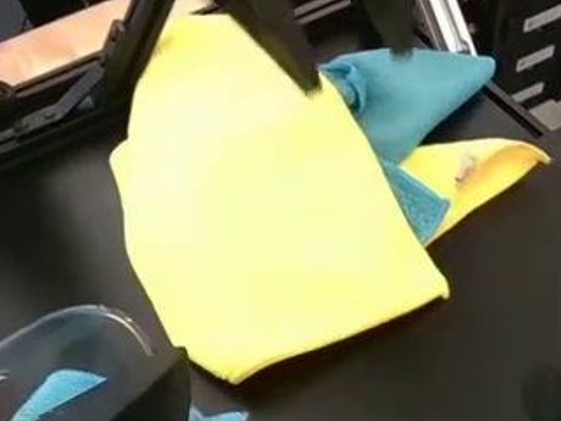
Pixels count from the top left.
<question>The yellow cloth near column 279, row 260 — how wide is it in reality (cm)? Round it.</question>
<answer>15</answer>
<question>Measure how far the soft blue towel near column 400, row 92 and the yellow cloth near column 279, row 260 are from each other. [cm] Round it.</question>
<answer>14</answer>
